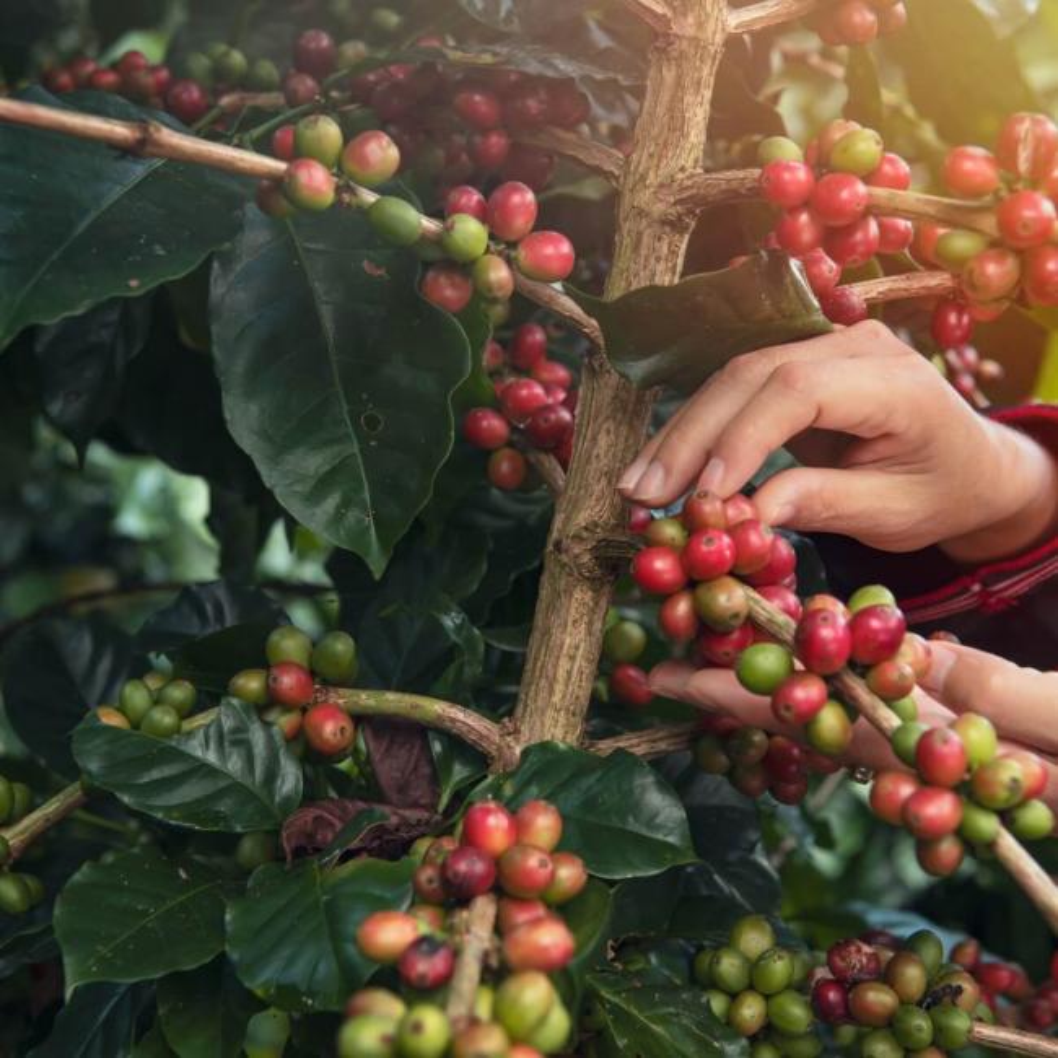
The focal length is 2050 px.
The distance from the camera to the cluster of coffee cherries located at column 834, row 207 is 56.3 cm.
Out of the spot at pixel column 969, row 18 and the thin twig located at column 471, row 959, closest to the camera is the thin twig located at column 471, row 959.
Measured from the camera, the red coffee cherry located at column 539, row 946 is 45.3 cm away.
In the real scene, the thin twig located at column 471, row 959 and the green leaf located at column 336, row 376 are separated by 20.3 cm, point to point.
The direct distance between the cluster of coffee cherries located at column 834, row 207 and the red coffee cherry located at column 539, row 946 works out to 22.7 cm.
